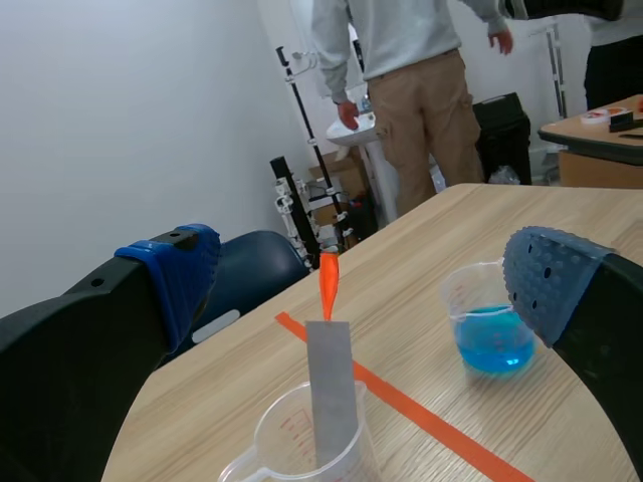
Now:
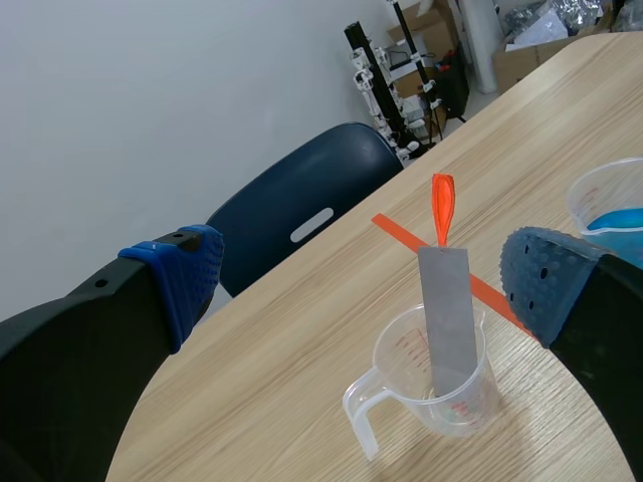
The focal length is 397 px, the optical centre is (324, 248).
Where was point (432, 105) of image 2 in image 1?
[344, 233]
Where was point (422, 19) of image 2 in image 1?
[338, 164]
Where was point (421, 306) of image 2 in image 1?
[307, 384]
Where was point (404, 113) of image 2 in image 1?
[320, 239]
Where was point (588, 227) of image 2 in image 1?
[458, 321]
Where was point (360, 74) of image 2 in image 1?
[281, 199]
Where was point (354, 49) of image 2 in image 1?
[277, 178]
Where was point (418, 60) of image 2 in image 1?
[333, 194]
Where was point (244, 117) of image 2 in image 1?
[163, 222]
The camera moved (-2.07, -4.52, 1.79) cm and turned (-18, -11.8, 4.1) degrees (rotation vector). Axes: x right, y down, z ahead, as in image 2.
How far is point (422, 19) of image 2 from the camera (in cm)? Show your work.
In image 1: (338, 164)
Lens distortion: small
Without the rotation = (338, 164) rotated by (18, 11.8, -4.1) degrees = (418, 10)
Parallax in y = 10 - 19 = -9 px, too small to triangulate
Depth ≈ 210.1 cm
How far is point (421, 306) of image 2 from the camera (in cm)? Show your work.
In image 1: (307, 384)
Lens distortion: small
Without the rotation = (307, 384) rotated by (18, 11.8, -4.1) degrees = (394, 253)
Parallax in y = 253 - 306 = -53 px
Pixels from centre = 253 - 248 = 5 px
Depth = (focal length × move down - pixels from centre × move ahead) / parallax = (397 × (-4.52) - 5 × 1.79) / (-53) = (-1794.44 - 8.95) / (-53) = -1803.39 / (-53) = 34.0 cm
